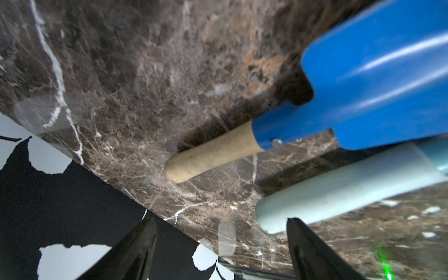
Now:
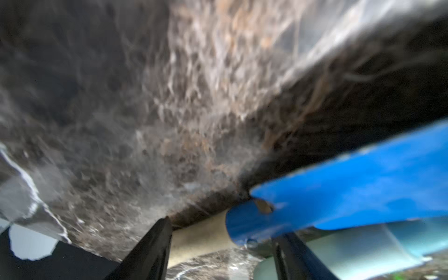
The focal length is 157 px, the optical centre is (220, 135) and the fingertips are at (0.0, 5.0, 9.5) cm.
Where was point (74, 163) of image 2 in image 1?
[109, 49]
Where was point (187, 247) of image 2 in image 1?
[204, 155]
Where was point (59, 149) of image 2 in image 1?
[98, 27]
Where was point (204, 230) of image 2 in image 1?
[226, 137]
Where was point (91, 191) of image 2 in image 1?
[117, 93]
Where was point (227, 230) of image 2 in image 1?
[252, 131]
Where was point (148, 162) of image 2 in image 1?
[185, 52]
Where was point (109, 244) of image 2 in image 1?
[119, 168]
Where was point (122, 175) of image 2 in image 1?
[154, 70]
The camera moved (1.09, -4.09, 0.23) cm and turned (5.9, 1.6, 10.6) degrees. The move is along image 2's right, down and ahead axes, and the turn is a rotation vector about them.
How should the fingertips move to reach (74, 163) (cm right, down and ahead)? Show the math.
Match in image 1: (109, 49)
Lens distortion: small, but non-square pixels can throw off triangulation
Depth: about 9.3 cm
Right of the camera: about -8.6 cm
Down from the camera: about 1.5 cm
Offset = (right, down, depth) - fingertips = (-8.6, 1.5, 9.3) - (0.0, 5.0, 9.5) = (-8.6, -3.5, -0.2) cm
Between the fingers? no
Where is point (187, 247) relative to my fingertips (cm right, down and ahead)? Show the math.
Match in image 1: (204, 155)
Lens distortion: small
Corrected for the turn = (204, 155) rotated by (-5.9, -1.6, -10.6) degrees = (205, 175)
Shift in y = 175 - 247 = -72 px
Pixels from centre = 175 - 135 = 40 px
Depth = (focal length * move down - pixels from centre * move ahead) / shift = (157 * (-4.09) - 40 * 0.23) / (-72) = (-642.13 - 9.2) / (-72) = -651.33 / (-72) = 9.0 cm
Right of the camera: about -1.9 cm
Down from the camera: about 6.1 cm
Offset = (right, down, depth) - fingertips = (-1.9, 6.1, 9.0) - (0.0, 5.0, 9.5) = (-1.9, 1.1, -0.5) cm
Between the fingers? yes
